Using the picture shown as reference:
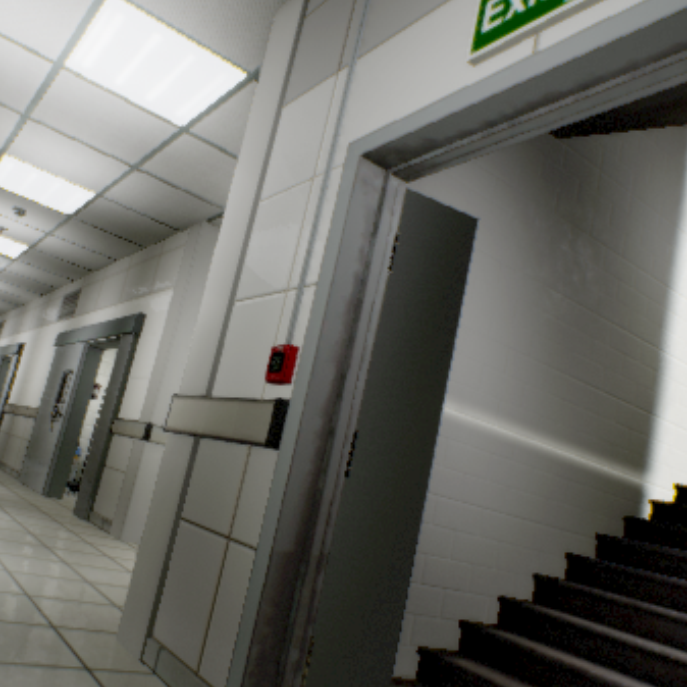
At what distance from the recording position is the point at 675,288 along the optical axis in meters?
5.63

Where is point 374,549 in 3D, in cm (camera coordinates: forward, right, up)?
(243, 10, -76)

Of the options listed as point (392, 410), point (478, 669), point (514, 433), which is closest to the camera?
point (392, 410)

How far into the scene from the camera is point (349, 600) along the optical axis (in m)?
2.36

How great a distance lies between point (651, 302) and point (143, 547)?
423 centimetres

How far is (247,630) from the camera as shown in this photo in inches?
83.6

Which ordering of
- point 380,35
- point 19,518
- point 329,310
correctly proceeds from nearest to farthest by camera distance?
1. point 329,310
2. point 380,35
3. point 19,518

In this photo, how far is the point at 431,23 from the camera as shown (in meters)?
2.47

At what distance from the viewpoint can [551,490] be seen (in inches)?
178

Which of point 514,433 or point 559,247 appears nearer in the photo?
point 514,433

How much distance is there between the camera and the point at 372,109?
2.59m

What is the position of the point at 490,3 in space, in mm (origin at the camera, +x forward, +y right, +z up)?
(2195, 434, 1060)

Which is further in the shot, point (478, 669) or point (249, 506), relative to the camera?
point (478, 669)

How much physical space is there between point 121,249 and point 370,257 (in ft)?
20.8

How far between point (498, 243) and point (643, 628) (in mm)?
2315

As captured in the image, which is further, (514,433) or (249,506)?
(514,433)

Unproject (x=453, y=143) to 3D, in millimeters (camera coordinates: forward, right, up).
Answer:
(2337, 349, 671)

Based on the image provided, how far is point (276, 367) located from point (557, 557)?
295 centimetres

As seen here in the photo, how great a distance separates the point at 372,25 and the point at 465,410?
2202 millimetres

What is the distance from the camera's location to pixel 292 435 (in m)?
2.28

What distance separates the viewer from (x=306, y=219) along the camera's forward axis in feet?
8.88

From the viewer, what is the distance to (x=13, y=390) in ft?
37.5

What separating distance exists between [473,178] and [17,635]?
3.49 metres
